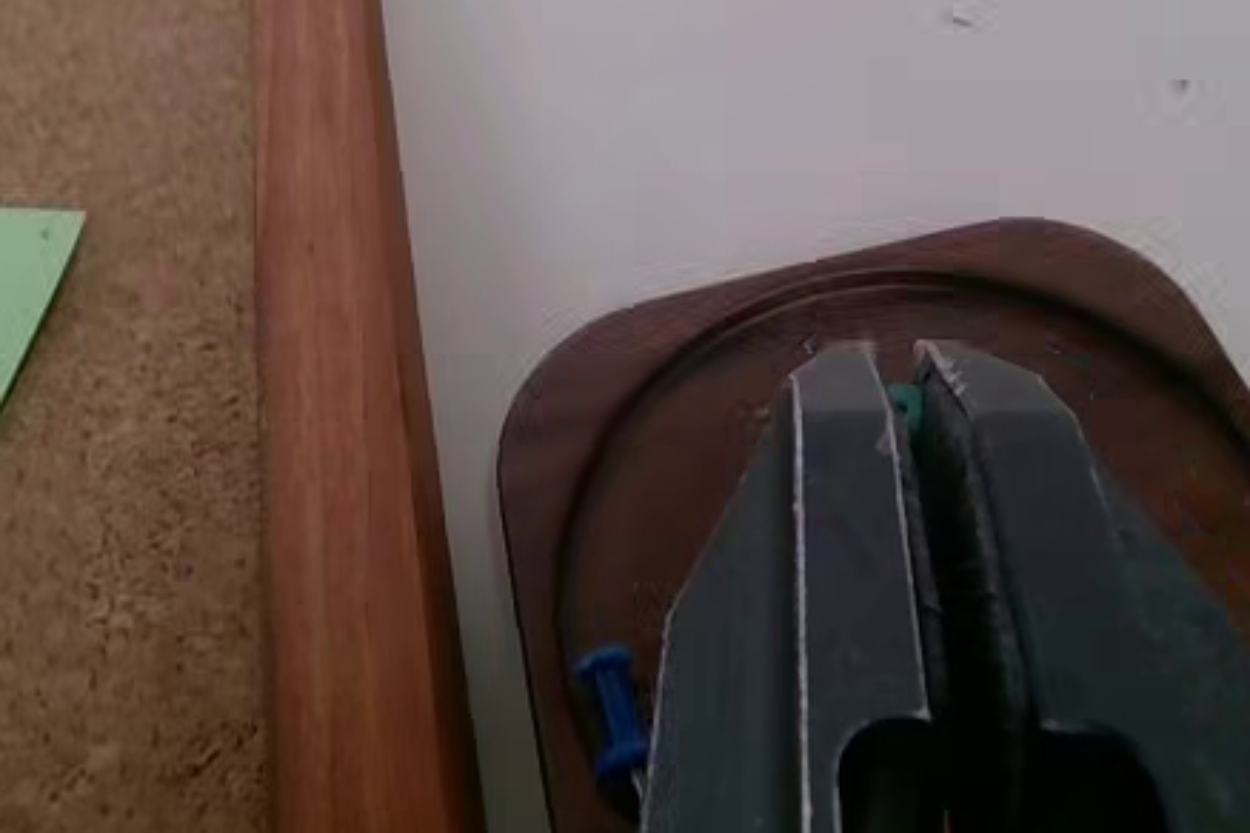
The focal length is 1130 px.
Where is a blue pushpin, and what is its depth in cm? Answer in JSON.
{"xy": [606, 666], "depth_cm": 11.7}
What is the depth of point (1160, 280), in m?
0.149
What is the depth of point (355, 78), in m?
0.174
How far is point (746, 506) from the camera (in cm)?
7.4
